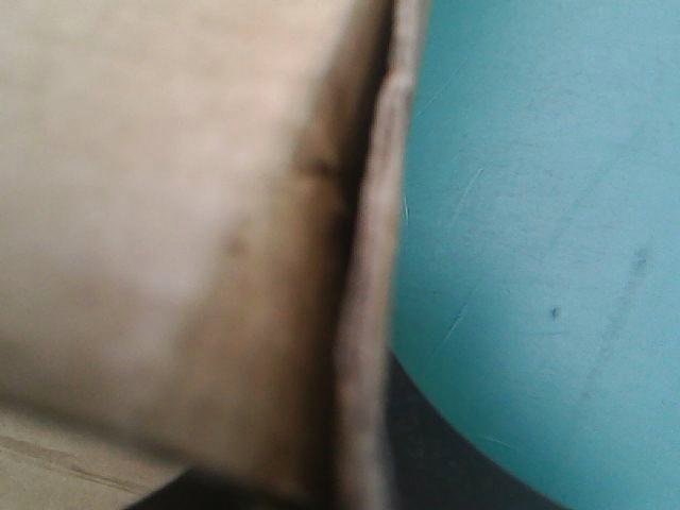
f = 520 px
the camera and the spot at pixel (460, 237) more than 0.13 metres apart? yes
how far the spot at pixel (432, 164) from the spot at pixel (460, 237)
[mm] 37 millimetres
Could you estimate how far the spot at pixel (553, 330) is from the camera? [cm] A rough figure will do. 20 centimetres
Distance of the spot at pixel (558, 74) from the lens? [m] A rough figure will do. 0.24 metres
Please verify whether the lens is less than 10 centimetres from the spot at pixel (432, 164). no
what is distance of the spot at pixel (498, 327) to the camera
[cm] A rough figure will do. 21 centimetres
